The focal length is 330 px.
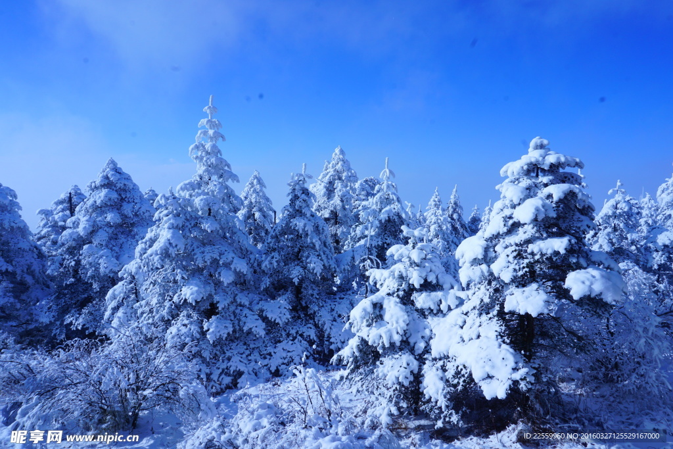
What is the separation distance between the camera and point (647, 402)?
8.99 metres

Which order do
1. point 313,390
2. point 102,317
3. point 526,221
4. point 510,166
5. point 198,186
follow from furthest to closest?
point 102,317
point 198,186
point 313,390
point 510,166
point 526,221

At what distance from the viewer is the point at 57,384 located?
9.02 metres

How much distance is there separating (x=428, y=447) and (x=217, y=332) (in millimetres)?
9171

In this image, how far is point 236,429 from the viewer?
784 cm

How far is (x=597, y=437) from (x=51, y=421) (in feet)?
45.0

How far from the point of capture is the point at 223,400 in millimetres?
12852

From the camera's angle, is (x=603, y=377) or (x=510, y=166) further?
(x=603, y=377)

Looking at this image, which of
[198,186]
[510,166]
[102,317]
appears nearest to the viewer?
[510,166]

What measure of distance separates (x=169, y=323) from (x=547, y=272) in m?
14.3

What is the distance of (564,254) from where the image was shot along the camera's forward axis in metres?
7.67

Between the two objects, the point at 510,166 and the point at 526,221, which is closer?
the point at 526,221

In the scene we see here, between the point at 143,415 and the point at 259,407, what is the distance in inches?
166

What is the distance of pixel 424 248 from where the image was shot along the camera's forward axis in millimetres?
10508

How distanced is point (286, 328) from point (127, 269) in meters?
7.80

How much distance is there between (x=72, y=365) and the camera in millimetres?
9469

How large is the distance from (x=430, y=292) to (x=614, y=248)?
1644 cm

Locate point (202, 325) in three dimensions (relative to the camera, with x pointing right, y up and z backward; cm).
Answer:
(-595, -450, -1453)

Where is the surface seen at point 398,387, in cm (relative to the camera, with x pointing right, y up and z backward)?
(178, -466, -934)

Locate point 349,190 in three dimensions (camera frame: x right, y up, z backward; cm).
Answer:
(97, 253, -2466)

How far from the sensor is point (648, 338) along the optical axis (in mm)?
9656

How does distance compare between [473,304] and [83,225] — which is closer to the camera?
[473,304]

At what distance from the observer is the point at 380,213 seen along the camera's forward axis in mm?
19625
